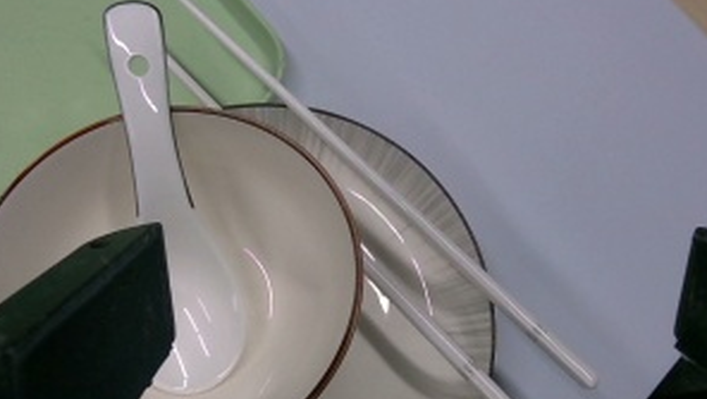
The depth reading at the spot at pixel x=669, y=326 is 247 millimetres.
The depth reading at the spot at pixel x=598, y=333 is 241 millimetres.
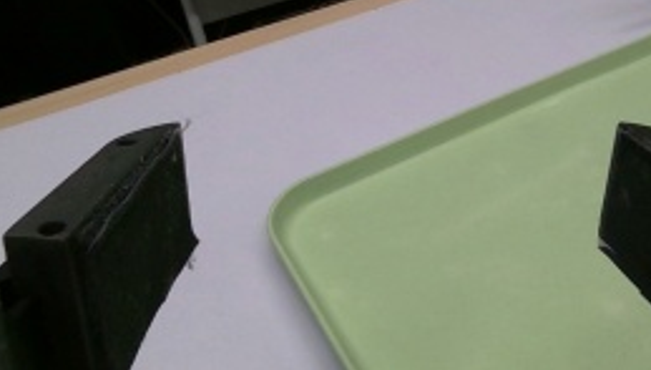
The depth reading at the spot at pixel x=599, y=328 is 205 millimetres.
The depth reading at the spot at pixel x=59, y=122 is 426 millimetres.
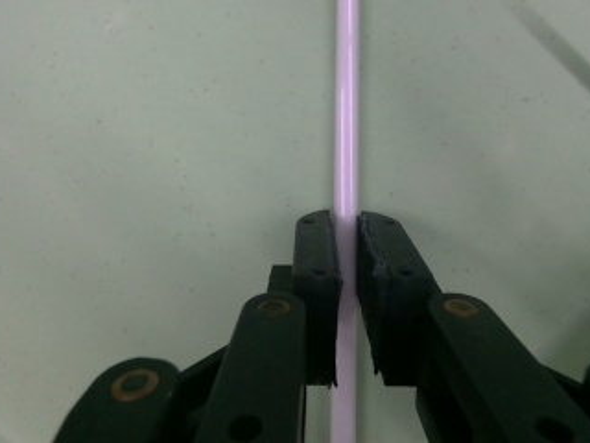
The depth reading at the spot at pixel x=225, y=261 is 111 millimetres.
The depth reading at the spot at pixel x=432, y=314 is 67 millimetres.
